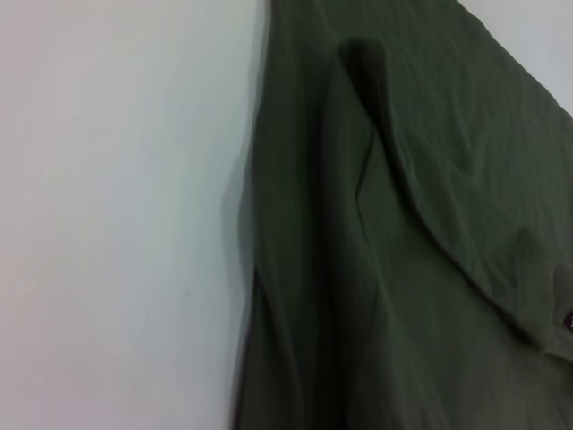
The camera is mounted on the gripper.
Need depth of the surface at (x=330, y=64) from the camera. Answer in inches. approximately 10.6in
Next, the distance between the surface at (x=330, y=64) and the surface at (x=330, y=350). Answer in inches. approximately 5.5in
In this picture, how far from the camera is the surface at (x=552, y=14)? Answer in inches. approximately 23.0in
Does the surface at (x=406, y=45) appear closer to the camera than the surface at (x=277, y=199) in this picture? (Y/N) N
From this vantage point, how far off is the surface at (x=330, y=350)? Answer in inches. approximately 8.5in
